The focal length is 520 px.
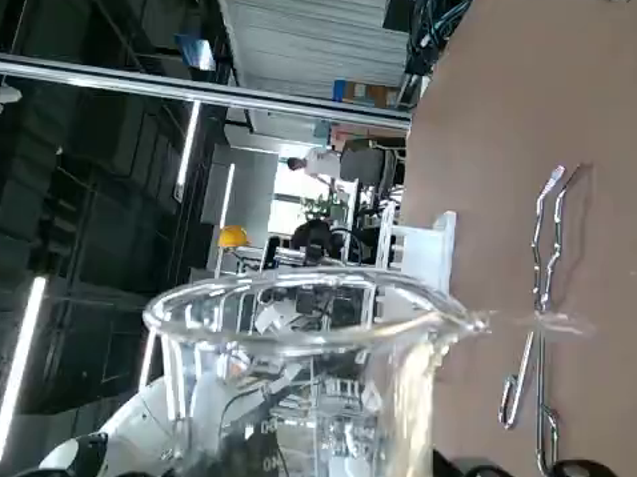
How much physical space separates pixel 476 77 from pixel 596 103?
370 mm

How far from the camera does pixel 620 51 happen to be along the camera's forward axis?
1.131ft

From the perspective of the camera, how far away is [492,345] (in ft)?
1.68

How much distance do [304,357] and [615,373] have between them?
28.1 centimetres

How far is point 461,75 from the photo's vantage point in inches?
31.85

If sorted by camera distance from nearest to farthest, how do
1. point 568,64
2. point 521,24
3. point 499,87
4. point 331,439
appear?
point 331,439 < point 568,64 < point 521,24 < point 499,87

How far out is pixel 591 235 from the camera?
350 millimetres

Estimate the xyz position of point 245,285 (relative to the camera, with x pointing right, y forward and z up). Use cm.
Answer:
(-2.0, 14.5, -1.3)

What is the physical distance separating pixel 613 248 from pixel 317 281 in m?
0.26

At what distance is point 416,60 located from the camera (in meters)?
1.13

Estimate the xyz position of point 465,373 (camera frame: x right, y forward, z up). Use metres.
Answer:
(0.172, 0.589, -0.157)

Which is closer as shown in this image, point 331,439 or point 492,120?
point 331,439

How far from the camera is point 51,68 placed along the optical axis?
1257mm

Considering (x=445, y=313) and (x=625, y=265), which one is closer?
(x=445, y=313)

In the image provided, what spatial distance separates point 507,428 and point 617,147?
0.849 feet

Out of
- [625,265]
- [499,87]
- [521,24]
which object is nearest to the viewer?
[625,265]

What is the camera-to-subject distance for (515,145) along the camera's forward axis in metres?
0.53

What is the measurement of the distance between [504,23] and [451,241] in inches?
11.55

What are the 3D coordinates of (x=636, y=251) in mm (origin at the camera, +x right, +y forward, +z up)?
(191, 295, -8)

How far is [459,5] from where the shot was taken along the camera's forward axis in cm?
86.8

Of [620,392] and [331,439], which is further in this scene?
[620,392]

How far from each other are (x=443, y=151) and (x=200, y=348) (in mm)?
821

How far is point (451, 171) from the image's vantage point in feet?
2.60
